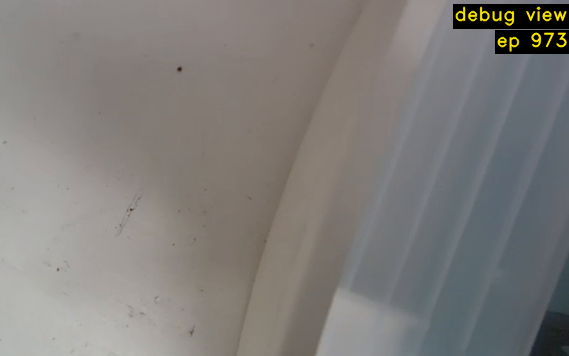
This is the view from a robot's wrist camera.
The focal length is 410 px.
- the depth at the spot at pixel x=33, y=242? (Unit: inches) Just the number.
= 5.3
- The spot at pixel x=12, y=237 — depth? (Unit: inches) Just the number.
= 5.2
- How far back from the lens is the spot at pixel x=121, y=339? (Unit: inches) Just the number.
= 5.9
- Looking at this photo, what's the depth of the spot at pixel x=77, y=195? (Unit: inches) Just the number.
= 5.6
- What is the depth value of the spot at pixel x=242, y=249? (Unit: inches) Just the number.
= 6.6
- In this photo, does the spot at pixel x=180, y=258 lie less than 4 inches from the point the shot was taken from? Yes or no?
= no
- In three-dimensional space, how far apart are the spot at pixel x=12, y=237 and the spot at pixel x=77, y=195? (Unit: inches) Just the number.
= 1.1
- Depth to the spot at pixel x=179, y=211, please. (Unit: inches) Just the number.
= 6.2
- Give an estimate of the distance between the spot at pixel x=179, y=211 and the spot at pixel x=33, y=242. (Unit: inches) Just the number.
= 2.2
